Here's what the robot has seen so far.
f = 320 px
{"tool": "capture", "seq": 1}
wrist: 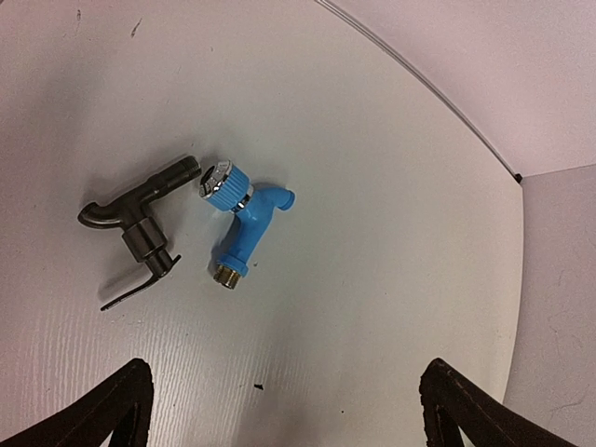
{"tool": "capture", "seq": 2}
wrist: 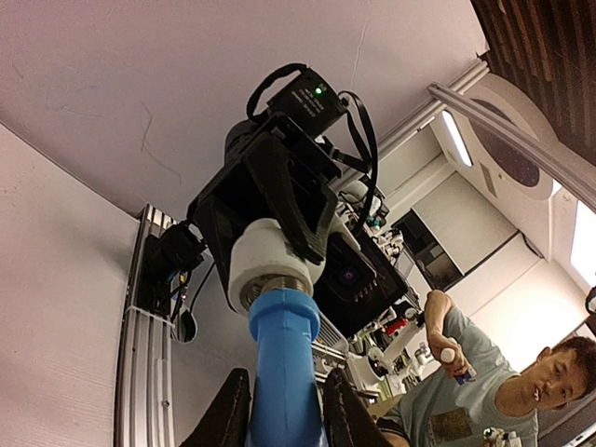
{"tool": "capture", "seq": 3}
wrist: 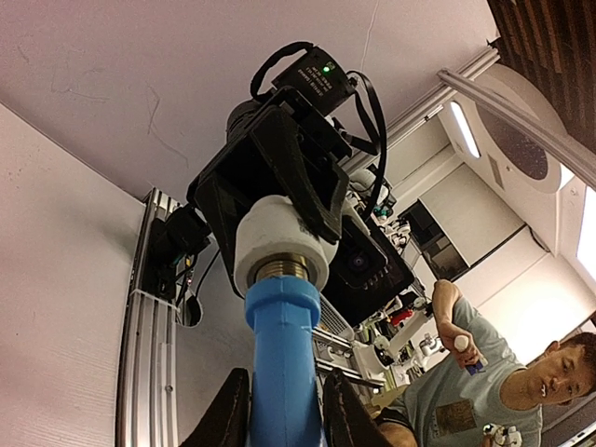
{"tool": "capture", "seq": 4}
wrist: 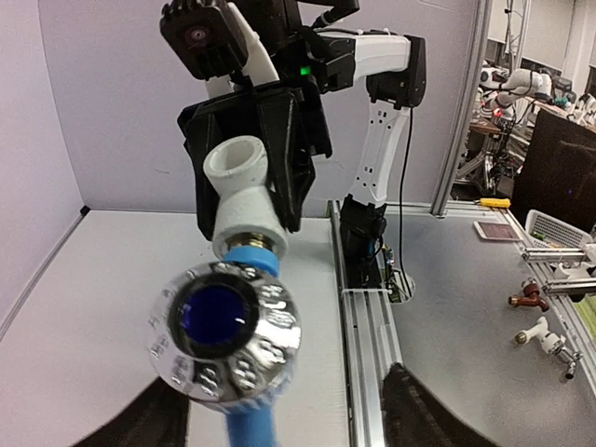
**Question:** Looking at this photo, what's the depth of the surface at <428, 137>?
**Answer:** Roughly 71.3 cm.

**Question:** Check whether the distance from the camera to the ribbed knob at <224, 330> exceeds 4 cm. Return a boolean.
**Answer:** True

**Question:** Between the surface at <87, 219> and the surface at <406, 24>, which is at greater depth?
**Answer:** The surface at <87, 219> is the more distant one.

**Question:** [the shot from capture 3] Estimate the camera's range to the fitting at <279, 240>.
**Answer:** It's about 11.4 cm away.

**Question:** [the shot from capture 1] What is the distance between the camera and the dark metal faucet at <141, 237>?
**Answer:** Depth: 21.6 cm.

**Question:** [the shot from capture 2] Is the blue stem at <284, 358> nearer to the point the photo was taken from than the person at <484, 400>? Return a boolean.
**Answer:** True

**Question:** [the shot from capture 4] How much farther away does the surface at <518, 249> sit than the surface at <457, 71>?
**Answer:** Depth difference is 10.1 cm.

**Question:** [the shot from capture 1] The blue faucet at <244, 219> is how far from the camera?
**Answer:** 27.1 cm from the camera.

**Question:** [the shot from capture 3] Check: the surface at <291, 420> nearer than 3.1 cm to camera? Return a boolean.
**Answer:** False

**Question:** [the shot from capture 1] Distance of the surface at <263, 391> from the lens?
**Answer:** Its depth is about 27.8 cm.

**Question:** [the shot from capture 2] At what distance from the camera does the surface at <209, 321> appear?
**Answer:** About 66.7 cm from the camera.

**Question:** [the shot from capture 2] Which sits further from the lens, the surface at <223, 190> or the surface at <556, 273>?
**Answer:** The surface at <556, 273> is further away.

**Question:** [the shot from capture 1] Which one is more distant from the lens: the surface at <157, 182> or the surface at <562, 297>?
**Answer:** The surface at <562, 297> is farther.

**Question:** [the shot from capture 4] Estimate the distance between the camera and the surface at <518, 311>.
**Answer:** Somewhere near 54.4 cm.

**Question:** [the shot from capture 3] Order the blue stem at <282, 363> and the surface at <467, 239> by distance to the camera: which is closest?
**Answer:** The blue stem at <282, 363> sits closer.

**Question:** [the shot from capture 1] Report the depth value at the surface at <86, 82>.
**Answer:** 22.2 cm.

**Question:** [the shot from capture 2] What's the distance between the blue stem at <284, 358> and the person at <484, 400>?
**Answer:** approx 101.1 cm

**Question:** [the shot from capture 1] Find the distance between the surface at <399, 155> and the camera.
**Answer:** Roughly 42.7 cm from the viewpoint.

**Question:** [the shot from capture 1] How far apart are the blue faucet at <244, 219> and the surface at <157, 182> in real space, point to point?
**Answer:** Best guess: 8.0 cm.

